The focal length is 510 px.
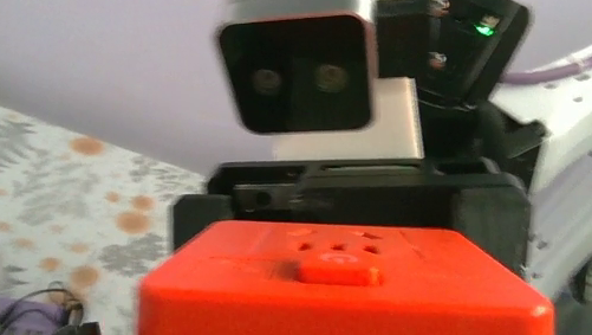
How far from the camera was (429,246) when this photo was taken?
9.3 cm

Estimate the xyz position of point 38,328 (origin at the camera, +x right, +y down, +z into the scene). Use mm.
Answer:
(-225, 140, 441)

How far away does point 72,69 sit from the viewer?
0.764 meters

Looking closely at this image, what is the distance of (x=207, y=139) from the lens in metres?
0.784

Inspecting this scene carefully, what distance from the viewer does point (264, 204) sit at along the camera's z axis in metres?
0.169

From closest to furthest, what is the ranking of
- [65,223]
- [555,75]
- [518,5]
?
[518,5], [555,75], [65,223]

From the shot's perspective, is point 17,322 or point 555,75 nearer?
point 555,75

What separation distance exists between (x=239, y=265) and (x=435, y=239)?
4.2 cm

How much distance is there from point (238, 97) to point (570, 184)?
36.5 centimetres

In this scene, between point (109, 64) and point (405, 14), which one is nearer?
point (405, 14)

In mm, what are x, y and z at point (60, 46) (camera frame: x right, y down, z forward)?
(-350, -179, 750)

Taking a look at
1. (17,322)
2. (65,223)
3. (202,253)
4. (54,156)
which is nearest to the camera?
(202,253)

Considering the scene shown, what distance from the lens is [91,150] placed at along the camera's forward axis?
28.72 inches

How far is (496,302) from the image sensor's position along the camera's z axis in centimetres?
6.7

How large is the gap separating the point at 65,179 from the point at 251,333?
66.8 centimetres

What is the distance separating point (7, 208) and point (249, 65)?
555 mm

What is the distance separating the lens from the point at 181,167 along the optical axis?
76.2 centimetres

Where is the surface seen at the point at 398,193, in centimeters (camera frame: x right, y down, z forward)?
(3.1, 0.8, 15.6)

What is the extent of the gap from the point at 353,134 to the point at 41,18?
0.713m

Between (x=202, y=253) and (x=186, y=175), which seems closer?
(x=202, y=253)

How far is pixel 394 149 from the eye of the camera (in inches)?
6.87

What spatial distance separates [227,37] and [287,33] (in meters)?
0.016

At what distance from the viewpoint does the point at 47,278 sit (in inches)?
20.73
